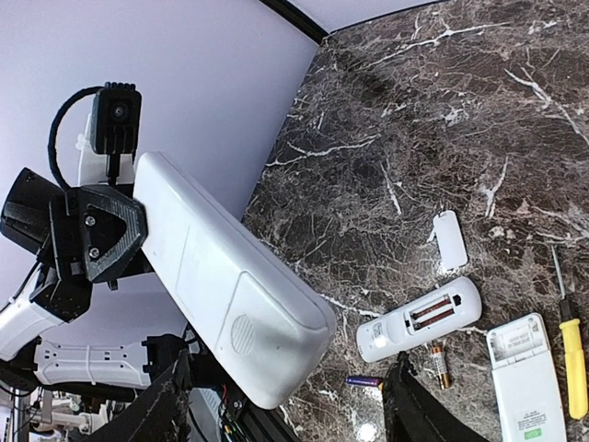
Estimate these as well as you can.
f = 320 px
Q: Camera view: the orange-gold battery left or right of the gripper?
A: right
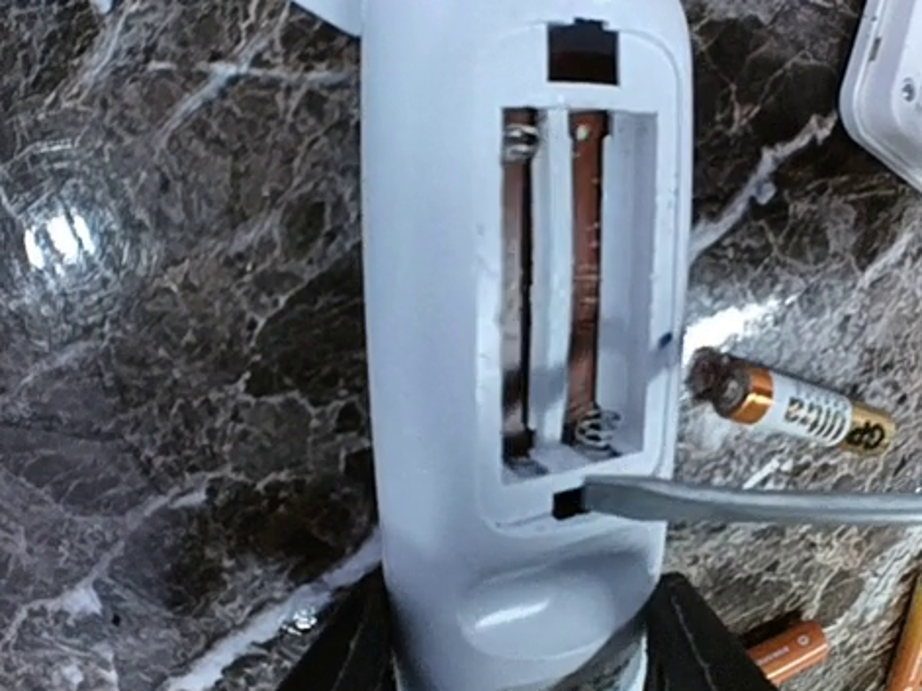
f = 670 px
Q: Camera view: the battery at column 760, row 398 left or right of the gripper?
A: right
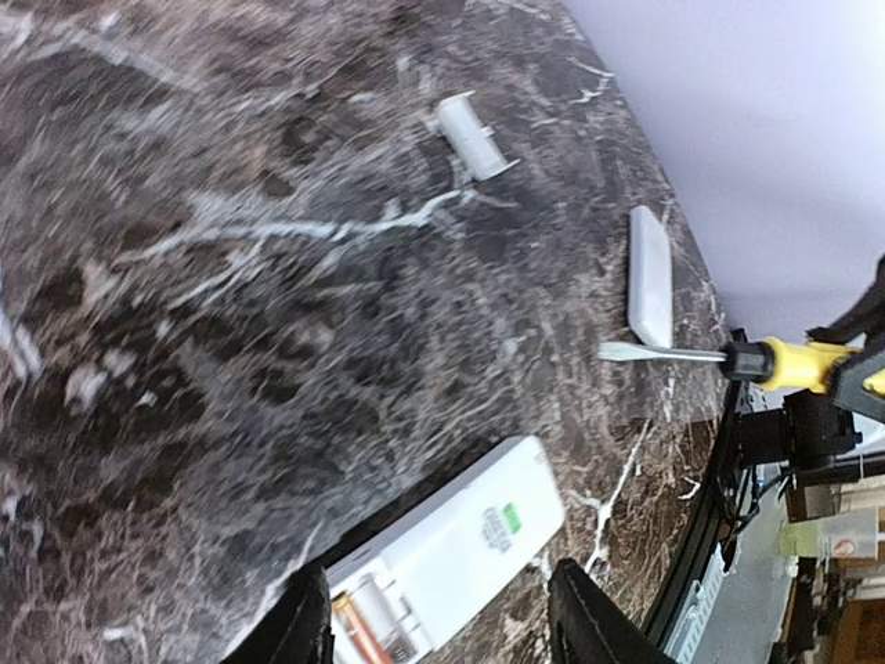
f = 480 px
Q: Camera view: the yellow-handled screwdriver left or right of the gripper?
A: right
